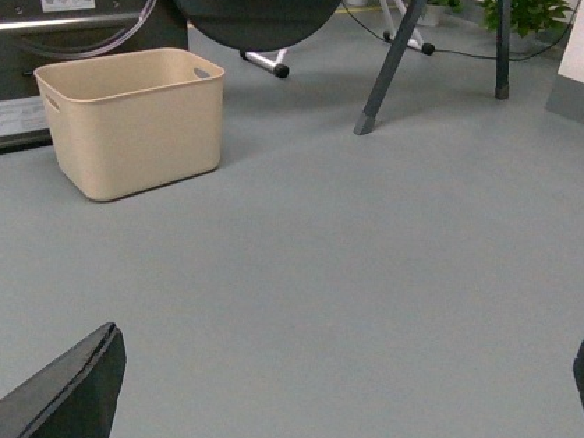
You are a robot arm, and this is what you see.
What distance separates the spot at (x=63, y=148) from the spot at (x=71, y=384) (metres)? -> roughly 1.220 m
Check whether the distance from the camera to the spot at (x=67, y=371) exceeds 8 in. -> no
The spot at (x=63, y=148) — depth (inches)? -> roughly 47.2 in
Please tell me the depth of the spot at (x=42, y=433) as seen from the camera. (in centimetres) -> roughly 7.3 cm
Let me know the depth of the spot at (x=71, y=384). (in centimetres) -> roughly 8.0 cm
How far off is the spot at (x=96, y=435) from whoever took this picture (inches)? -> roughly 3.5 in
